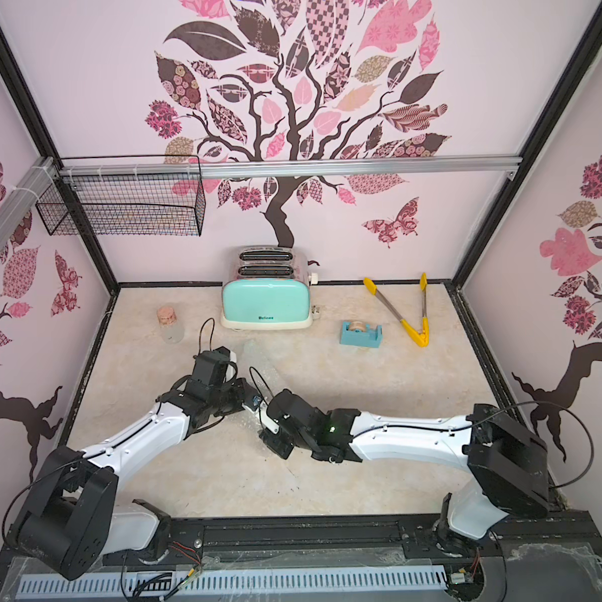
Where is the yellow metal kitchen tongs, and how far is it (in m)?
(422, 337), 1.062 m
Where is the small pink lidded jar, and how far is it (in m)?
(172, 332), 1.068 m
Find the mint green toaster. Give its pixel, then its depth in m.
(270, 289), 0.991 m
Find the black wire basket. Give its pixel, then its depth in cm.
(79, 199), 100.4 cm
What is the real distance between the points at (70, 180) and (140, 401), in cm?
59.3
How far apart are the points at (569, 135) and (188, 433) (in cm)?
105.5
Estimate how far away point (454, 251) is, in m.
1.218
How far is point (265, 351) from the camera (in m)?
1.073
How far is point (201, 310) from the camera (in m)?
1.182
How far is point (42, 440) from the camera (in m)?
0.886
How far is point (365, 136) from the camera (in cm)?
91.1
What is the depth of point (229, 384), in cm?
79.9
